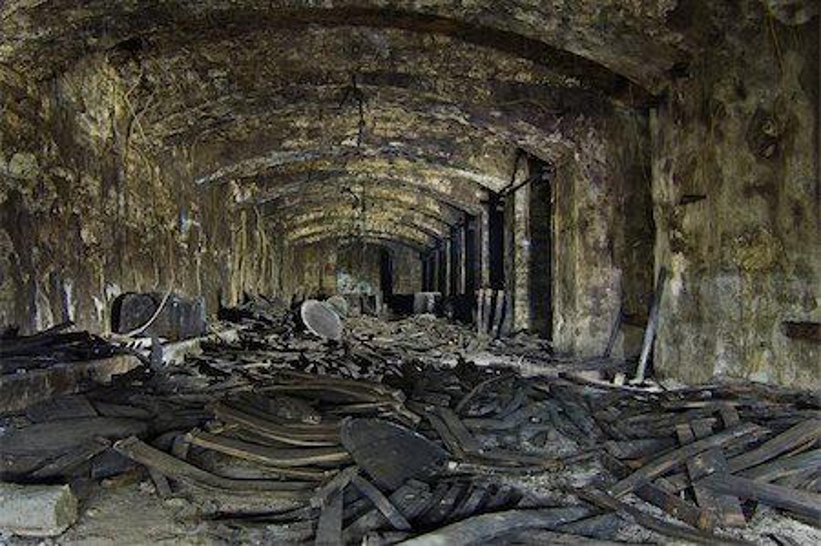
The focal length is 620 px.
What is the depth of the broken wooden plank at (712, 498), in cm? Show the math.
Edge pixels: (701, 453), (727, 526)
Actual size ~ 38.3 cm
Size in the image = sqrt((727 - 701)**2 + (526 - 453)**2) = 77 px
Distance = focal length * actual size / size in the image = 620 * 38.3 / 77 = 308.4 cm
